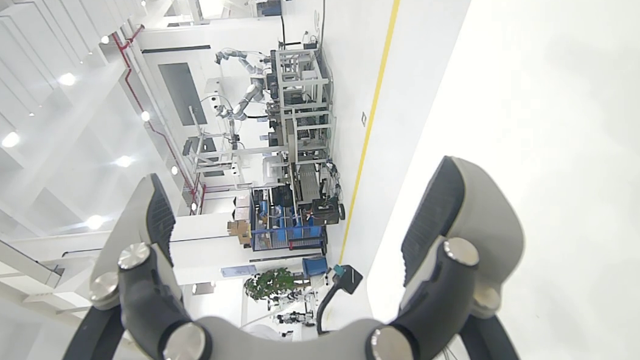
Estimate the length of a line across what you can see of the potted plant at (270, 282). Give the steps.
Real size ≈ 110.9 cm
Edges: (245, 291), (293, 275)
Size in the image = √((293 − 245)² + (291 − 275)²) = 51 px
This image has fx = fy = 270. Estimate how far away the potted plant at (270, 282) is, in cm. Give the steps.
Distance from the camera = focal length × real size ÷ size in the image = 270 × 110.9 ÷ 51 = 587.1 cm
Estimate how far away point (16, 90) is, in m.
3.056
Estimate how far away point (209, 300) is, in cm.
679.6
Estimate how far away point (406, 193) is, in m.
0.512
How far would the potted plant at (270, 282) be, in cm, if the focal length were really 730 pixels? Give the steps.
Distance from the camera = focal length × real size ÷ size in the image = 730 × 110.9 ÷ 51 = 1587.4 cm
